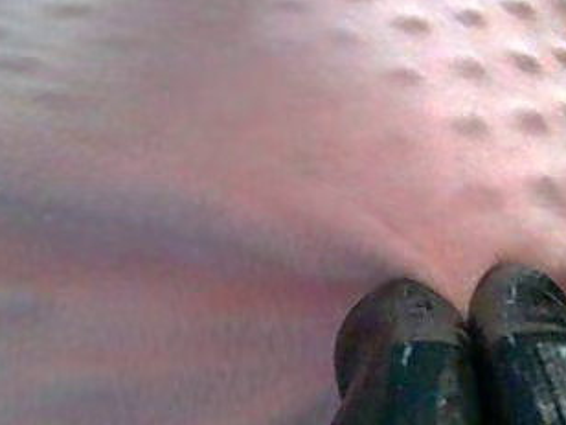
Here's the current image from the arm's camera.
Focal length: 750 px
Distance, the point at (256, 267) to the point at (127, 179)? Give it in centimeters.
2.9cm

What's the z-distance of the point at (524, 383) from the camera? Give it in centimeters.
6.5cm

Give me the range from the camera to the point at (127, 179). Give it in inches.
5.2in

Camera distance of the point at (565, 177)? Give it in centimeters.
13.7cm

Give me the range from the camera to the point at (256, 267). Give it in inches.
4.6in

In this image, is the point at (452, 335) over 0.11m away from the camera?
no

